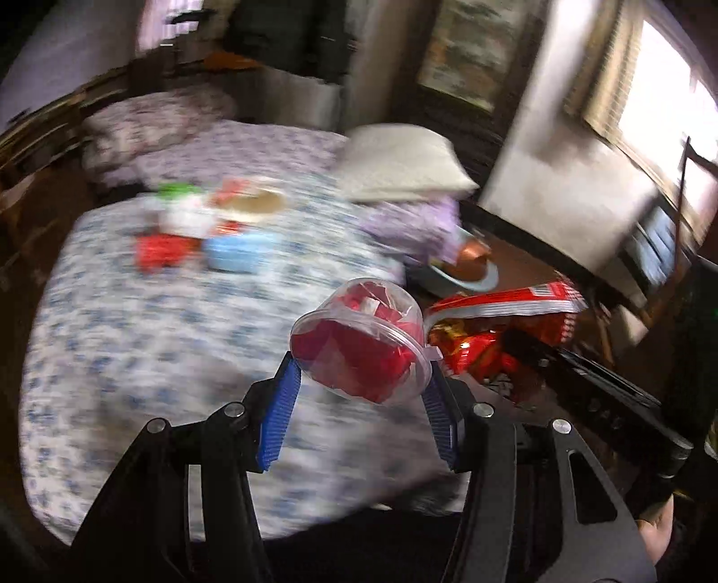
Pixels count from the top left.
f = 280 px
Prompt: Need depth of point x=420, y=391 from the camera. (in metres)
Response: 0.106 metres

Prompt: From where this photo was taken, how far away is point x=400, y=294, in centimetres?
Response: 10.4 centimetres

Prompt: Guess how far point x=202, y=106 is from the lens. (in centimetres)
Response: 102.4 centimetres

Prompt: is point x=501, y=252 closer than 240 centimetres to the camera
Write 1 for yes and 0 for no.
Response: 1

